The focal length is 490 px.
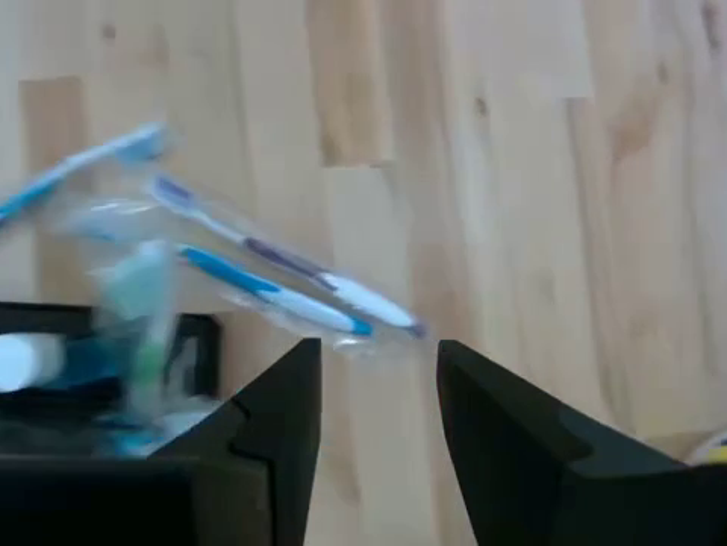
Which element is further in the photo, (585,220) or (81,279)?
(585,220)

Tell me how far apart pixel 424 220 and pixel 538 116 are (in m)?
0.099

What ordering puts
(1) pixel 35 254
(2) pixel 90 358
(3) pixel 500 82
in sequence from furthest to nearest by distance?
(3) pixel 500 82 > (1) pixel 35 254 > (2) pixel 90 358

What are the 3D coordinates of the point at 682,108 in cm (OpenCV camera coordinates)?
(20.3, -10.5, 32.6)

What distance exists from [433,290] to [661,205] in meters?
0.155

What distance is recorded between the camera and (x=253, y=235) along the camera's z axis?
0.294 metres

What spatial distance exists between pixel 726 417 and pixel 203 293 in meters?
0.329

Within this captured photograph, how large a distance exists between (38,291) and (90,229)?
0.047m

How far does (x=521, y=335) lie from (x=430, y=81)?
6.58 inches

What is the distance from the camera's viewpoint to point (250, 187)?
11.63 inches

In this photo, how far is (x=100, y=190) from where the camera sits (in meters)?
0.286

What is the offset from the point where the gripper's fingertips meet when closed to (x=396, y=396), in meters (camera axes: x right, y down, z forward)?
(0.015, 0.055, 0.188)

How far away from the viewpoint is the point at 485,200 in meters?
0.310

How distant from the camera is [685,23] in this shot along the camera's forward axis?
1.080 ft

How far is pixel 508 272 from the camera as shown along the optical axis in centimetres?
30.9

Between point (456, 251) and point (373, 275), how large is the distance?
53 millimetres

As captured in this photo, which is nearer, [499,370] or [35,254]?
[499,370]

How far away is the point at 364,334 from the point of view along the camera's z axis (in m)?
0.297

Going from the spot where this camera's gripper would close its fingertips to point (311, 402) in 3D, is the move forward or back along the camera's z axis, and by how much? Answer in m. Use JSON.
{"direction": "back", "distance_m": 0.023}

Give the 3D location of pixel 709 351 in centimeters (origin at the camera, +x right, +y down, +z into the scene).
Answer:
(21.4, 4.9, 31.7)

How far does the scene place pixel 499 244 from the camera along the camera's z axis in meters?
0.309

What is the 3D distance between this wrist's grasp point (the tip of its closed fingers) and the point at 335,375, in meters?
0.191

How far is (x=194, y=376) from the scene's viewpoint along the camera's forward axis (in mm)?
265

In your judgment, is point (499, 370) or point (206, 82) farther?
point (206, 82)

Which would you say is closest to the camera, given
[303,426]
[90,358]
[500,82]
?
[303,426]

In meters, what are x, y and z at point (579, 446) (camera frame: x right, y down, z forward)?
(0.027, 0.021, 0.062)

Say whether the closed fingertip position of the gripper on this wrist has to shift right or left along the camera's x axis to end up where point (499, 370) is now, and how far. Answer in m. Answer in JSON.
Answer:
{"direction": "right", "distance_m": 0.019}
